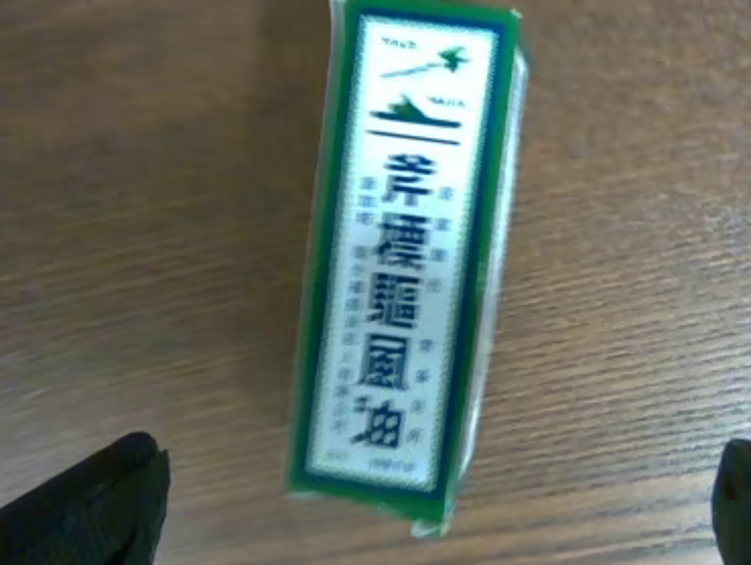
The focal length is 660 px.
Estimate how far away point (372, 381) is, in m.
0.121
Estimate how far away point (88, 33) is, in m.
0.148
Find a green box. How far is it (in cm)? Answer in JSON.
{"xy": [427, 80], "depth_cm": 11.8}
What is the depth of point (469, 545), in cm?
14.8
